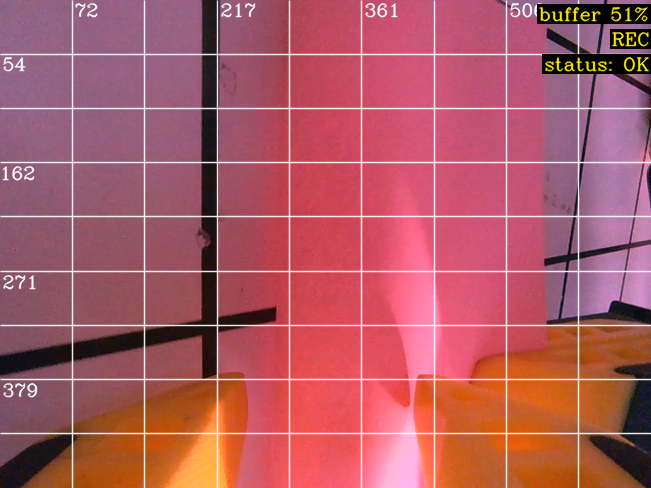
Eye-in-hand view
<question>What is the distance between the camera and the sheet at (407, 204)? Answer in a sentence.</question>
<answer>The distance from the camera to the sheet at (407, 204) is 5 inches.</answer>
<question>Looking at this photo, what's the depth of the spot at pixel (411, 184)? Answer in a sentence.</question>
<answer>Looking through the camera, the spot at pixel (411, 184) is about 5 inches away.</answer>
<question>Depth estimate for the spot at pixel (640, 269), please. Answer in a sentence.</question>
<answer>Judging by eye, the spot at pixel (640, 269) is 12 inches from the camera.</answer>
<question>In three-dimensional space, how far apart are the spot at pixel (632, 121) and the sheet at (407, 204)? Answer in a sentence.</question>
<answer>Measured in 3D, the distance from the spot at pixel (632, 121) to the sheet at (407, 204) is 9 inches.</answer>
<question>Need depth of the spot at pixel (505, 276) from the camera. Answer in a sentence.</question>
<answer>From the viewpoint of this photo, the spot at pixel (505, 276) is 5 inches away.</answer>
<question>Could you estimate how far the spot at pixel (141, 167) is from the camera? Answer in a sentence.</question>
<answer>The spot at pixel (141, 167) sits 3 inches from the camera.</answer>
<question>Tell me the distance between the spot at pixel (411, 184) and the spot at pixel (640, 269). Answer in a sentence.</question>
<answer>The straight-line distance between the spot at pixel (411, 184) and the spot at pixel (640, 269) is 11 inches.</answer>
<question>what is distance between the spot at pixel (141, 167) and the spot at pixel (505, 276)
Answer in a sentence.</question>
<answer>Between the spot at pixel (141, 167) and the spot at pixel (505, 276), the distance is 5 inches.</answer>
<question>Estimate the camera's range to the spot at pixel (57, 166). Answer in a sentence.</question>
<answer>The distance between the lens and the spot at pixel (57, 166) is 3 inches.</answer>
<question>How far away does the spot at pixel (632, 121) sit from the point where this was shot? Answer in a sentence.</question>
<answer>The estimated depth of the spot at pixel (632, 121) from the camera is 10 inches.</answer>
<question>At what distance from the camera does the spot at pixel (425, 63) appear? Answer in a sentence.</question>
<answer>Along the camera's viewing axis, the spot at pixel (425, 63) is 4 inches out.</answer>
